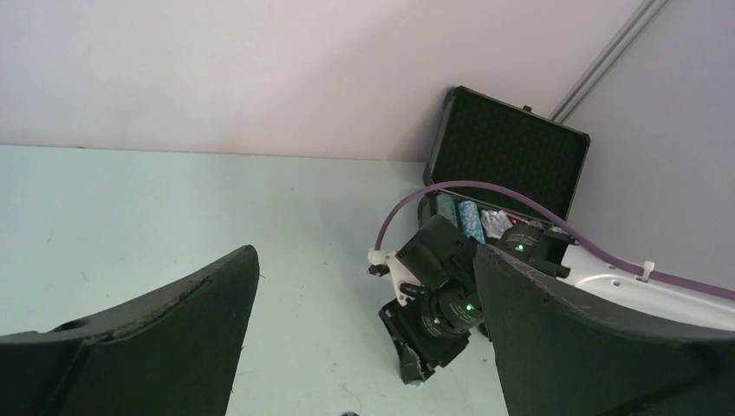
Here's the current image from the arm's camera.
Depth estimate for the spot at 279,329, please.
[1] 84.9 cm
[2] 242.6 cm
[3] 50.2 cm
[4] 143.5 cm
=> 3
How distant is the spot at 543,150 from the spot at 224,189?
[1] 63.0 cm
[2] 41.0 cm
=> 1
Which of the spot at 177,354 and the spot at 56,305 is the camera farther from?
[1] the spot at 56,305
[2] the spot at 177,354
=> 1
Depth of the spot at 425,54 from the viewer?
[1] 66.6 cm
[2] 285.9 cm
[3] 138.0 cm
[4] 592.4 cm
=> 1
